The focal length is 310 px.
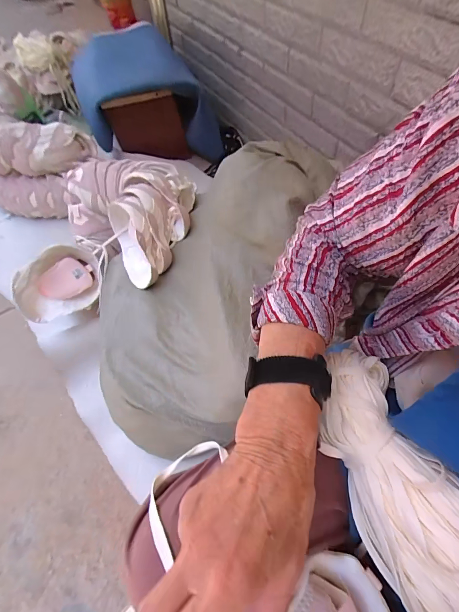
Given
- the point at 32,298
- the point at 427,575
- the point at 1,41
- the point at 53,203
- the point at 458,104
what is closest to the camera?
the point at 458,104

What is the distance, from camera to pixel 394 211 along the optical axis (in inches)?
8.00

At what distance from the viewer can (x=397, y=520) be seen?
0.687 feet

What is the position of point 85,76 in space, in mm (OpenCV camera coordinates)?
(-451, -730, 1167)

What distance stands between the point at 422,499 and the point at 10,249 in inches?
53.28

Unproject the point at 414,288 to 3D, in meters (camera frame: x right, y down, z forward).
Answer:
(0.138, -0.010, 0.215)

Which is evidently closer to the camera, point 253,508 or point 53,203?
point 253,508

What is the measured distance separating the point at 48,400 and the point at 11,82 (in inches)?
44.04

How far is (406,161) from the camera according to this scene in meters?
0.197

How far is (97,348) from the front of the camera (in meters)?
0.816

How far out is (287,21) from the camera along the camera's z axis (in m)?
0.888

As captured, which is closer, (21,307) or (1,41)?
(21,307)

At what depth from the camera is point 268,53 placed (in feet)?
3.347

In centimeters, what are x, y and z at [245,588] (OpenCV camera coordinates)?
(0.9, 14.0, 13.9)

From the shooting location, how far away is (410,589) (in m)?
0.202

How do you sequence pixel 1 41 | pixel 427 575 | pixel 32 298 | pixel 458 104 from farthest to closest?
pixel 1 41, pixel 32 298, pixel 427 575, pixel 458 104

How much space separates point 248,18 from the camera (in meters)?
1.048

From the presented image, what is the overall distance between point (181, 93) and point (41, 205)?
636 millimetres

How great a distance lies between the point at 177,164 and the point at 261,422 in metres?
1.308

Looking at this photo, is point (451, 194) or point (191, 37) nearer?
point (451, 194)

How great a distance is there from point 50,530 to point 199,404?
0.434 m

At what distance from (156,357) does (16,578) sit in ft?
1.640

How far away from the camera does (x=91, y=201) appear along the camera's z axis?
35.57 inches
